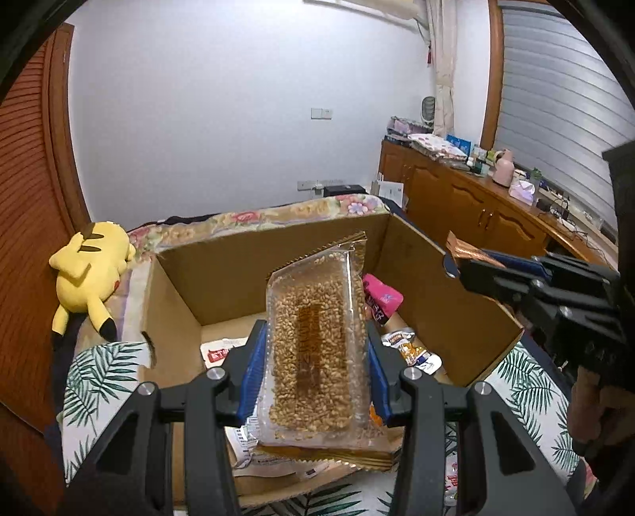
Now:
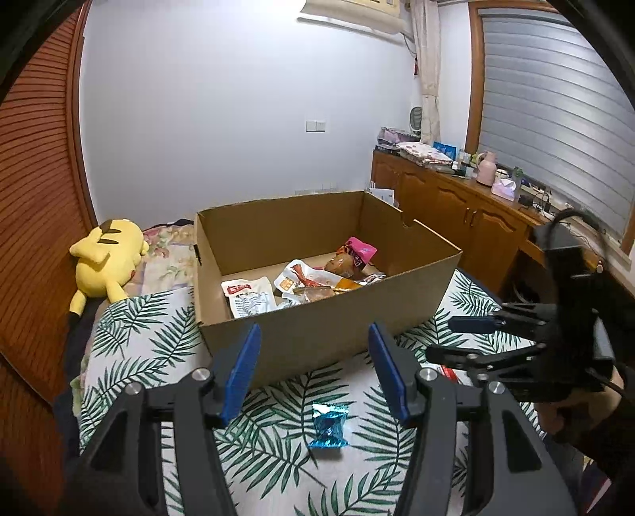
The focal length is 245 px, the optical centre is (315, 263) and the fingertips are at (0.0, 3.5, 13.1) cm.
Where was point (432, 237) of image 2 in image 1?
[493, 308]
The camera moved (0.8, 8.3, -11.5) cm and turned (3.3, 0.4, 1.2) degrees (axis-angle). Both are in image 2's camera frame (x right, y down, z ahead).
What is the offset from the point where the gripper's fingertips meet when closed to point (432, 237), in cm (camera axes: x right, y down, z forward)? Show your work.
Same point in image 1: (493, 308)
Lens distortion: too large to triangulate
Depth by eye ≈ 31.6 cm
Right of the camera ≈ 16.5 cm
Down from the camera ≈ -3.7 cm
Offset = (right, down, depth) − fingertips = (16.5, -3.7, 31.6) − (0.0, 3.5, 13.1) = (16.5, -7.2, 18.5) cm
Between the fingers? no
